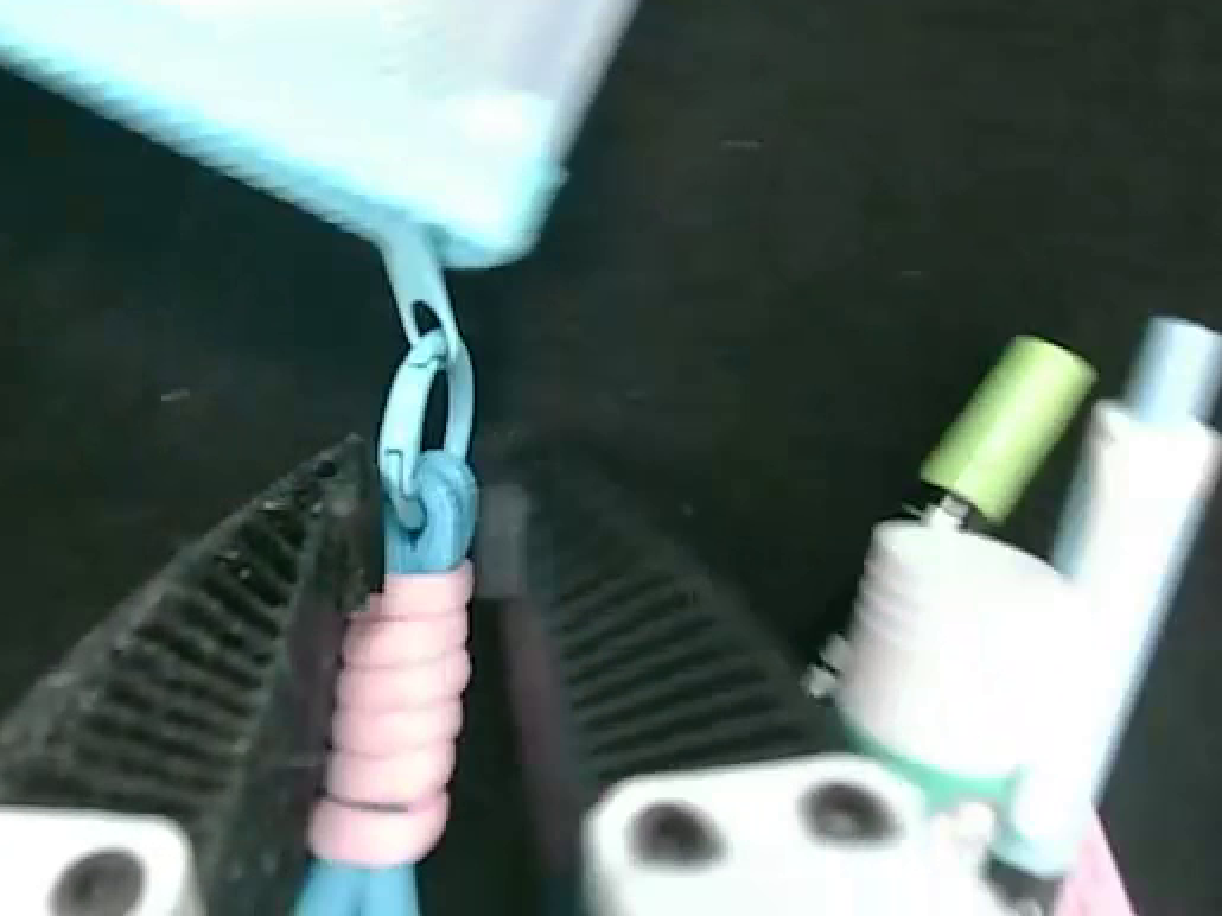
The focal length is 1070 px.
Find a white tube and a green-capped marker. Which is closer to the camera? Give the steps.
White tube: pixel (950, 641), depth ~ 12.2 cm
Green-capped marker: pixel (1009, 425), depth ~ 14.3 cm
Compare the depths: 12.2 < 14.3
Closer to the camera: white tube
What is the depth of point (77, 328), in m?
0.13
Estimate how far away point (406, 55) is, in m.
0.14
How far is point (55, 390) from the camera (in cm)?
13.1
